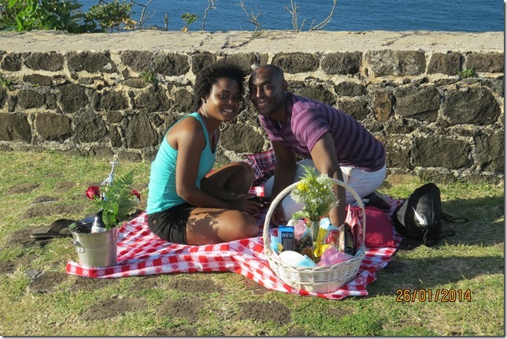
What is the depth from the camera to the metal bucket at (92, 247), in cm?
400.8
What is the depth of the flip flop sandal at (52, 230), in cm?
460.9
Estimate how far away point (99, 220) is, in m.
4.00
